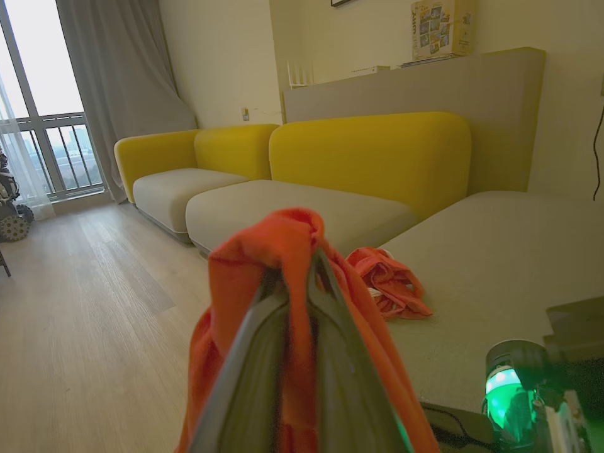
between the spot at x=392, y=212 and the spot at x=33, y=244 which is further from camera the spot at x=33, y=244
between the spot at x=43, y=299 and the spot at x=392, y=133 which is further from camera the spot at x=43, y=299
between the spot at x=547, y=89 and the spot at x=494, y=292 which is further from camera the spot at x=547, y=89
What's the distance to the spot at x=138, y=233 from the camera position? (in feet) approx. 7.5 ft
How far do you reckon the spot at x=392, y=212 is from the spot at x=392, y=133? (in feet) approx. 1.2 ft
